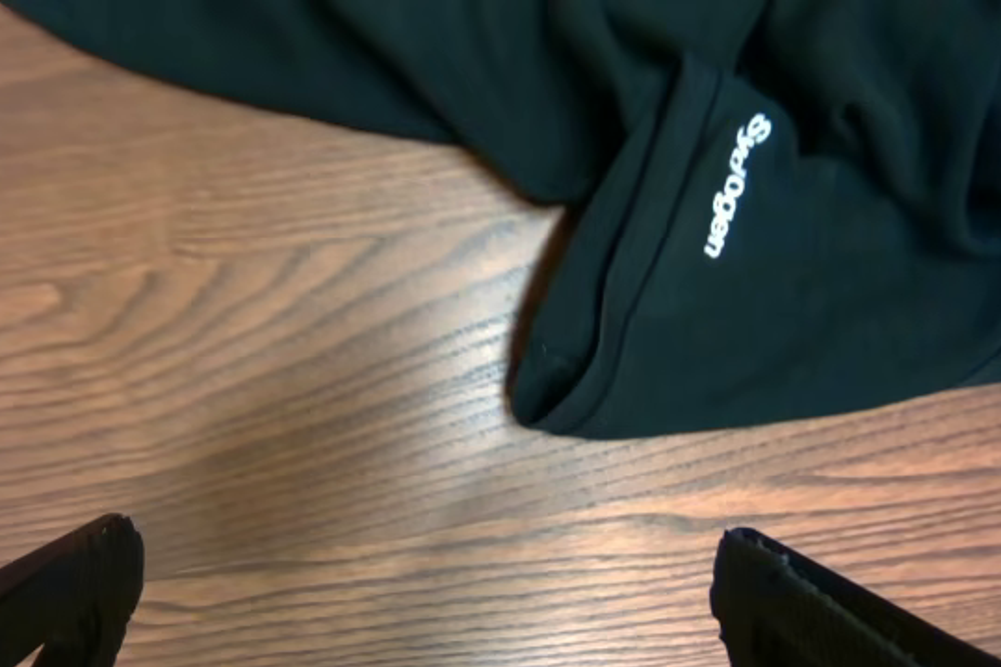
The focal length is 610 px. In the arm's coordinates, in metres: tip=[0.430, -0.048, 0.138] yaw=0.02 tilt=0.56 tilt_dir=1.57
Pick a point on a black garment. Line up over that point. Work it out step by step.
Black garment: at (773, 140)
Going straight down, the gripper lands at: (421, 460)
Offset right in the image ≈ 0.120 m
Offset up in the image ≈ 0.115 m
Image right, in the arm's axes = (cos(yaw), sin(yaw)) = (cos(0.02), sin(0.02)) = (1.000, 0.020)
Image up, in the arm's axes = (-sin(yaw), cos(yaw)) = (-0.020, 1.000)
Move = offset right · image right + offset up · image up = 0.120 · (1.000, 0.020) + 0.115 · (-0.020, 1.000) = (0.118, 0.117) m
New position = tip + move = (0.430, -0.048) + (0.118, 0.117) = (0.548, 0.069) m
Distance to move = √(0.118² + 0.117²) = 0.166 m
Lined up before the move (within 0.02 m)? 0.166 ≥ 0.02, so no
